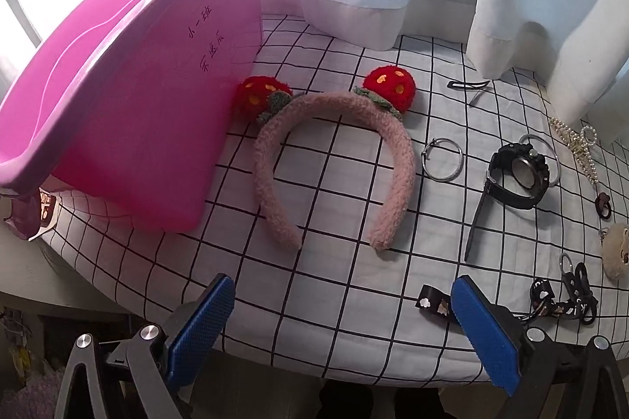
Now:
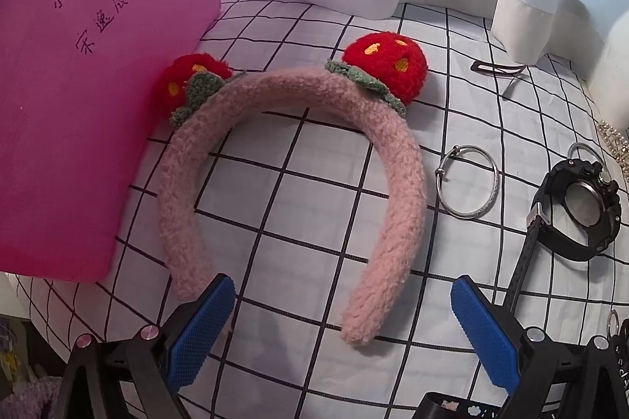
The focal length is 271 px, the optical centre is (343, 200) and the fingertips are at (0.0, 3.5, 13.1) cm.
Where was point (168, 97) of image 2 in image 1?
[250, 105]
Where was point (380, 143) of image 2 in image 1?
[388, 136]
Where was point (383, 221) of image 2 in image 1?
[391, 180]
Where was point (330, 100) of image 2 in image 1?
[357, 111]
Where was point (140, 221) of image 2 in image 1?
[227, 187]
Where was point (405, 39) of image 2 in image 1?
[402, 70]
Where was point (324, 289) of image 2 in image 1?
[358, 220]
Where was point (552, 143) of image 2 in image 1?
[506, 135]
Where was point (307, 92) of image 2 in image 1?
[343, 106]
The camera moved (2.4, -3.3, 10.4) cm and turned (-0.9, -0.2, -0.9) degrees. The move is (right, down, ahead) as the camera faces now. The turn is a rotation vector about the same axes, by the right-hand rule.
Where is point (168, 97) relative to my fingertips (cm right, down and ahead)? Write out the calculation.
Same point in image 1: (250, 105)
Lens distortion: too large to triangulate
Estimated depth ~ 14.0 cm
Right of the camera ~ -11.4 cm
Down from the camera ~ -6.8 cm
Offset = (right, down, depth) - fingertips = (-11.4, -6.8, 14.0) - (0.0, 3.5, 13.1) = (-11.4, -10.3, 0.9) cm
If I closed now, would that point be between the fingertips? no
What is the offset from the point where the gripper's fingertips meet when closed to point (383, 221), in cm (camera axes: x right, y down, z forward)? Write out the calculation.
Same point in image 1: (391, 180)
Lens distortion: small
With the camera's turn undone = (391, 180) rotated by (0.9, 0.2, 0.9) degrees = (392, 176)
Disparity in y = 176 - 221 = -45 px
Pixels from centre = 176 - 200 = -24 px
Depth = (focal length * move down - pixels from centre * move ahead) / disparity = (271 * (-3.3) - (-24) * 10.4) / (-45) = (-894.3 - (-249.6)) / (-45) = -644.7 / (-45) = 14.3 cm
Right of the camera = (x - centre x) * depth / focal length = (383 - 343) * 14.3 / 271 = 2.1 cm
Down from the camera = (y - centre y) * depth / focal length = (221 - 200) * 14.3 / 271 = 1.1 cm
Offset = (right, down, depth) - fingertips = (2.1, 1.1, 14.3) - (0.0, 3.5, 13.1) = (2.1, -2.4, 1.2) cm
If I closed now, would that point be between the fingertips? no
